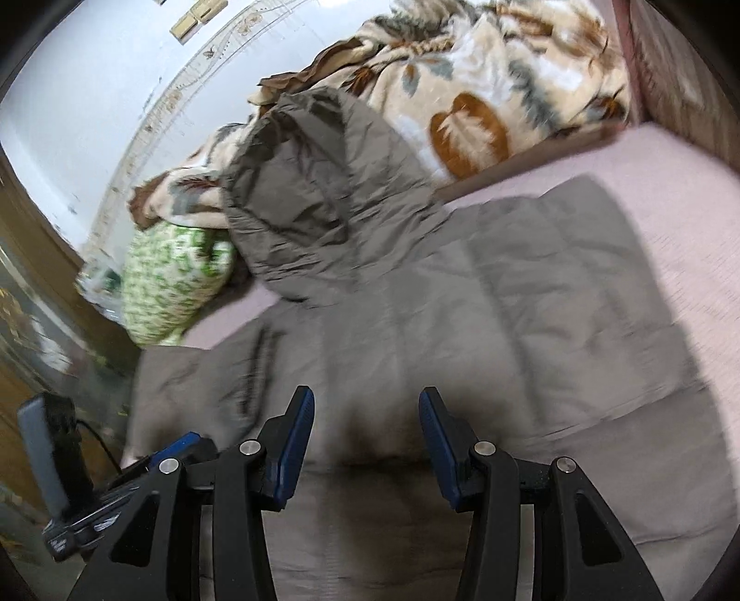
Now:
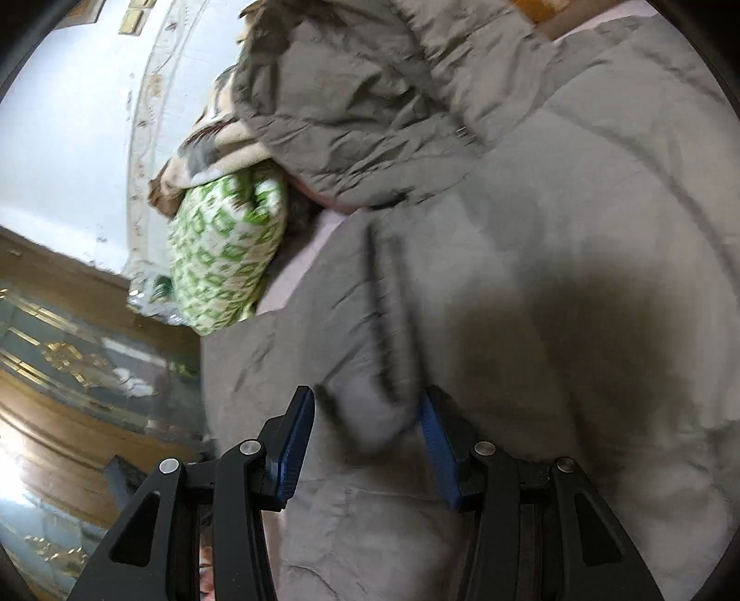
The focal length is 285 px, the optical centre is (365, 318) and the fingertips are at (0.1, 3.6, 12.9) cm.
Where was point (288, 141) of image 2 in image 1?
[247, 234]
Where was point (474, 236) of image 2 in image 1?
[315, 344]
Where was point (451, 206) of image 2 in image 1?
[316, 323]
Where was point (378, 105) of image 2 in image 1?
[314, 224]
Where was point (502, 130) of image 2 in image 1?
[370, 278]
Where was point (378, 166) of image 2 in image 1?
[297, 271]
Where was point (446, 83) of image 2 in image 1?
[355, 230]
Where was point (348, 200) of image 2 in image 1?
[273, 286]
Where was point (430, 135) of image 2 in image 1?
[337, 258]
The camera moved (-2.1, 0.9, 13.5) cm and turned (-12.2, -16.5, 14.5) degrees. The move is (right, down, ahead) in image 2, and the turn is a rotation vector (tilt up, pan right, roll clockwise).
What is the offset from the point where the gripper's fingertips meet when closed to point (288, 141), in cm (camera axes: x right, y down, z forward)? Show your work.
In image 1: (247, 234)
Lens distortion: too large to triangulate
Depth by eye ≈ 22.6 cm
Right of the camera ≈ -7.3 cm
Down from the camera ≈ -16.9 cm
Offset = (right, down, depth) - fingertips = (-7.3, -16.9, 22.6) - (0.1, 3.6, 12.9) = (-7.4, -20.5, 9.7) cm
Between the fingers? no
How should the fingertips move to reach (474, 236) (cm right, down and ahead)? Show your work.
In image 1: (315, 344)
Lens distortion: too large to triangulate
Depth by eye ≈ 12.2 cm
Right of the camera ≈ 5.1 cm
Down from the camera ≈ -3.9 cm
Offset = (right, down, depth) - fingertips = (5.1, -3.9, 12.2) - (0.1, 3.6, 12.9) = (5.0, -7.5, -0.7) cm
Between the fingers? no
